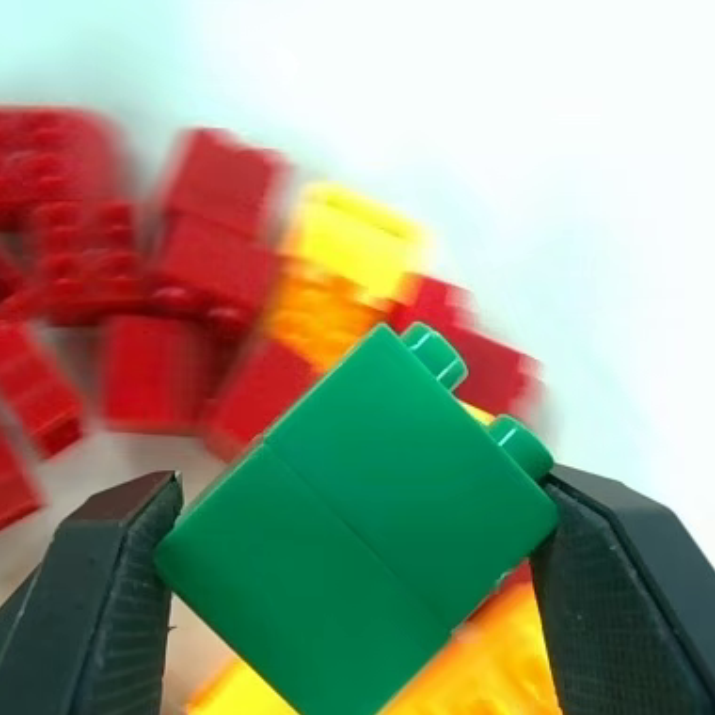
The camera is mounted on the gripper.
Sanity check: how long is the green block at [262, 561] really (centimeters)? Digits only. 3.3
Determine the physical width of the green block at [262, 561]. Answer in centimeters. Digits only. 2.0
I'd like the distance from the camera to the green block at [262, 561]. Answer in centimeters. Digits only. 8.8
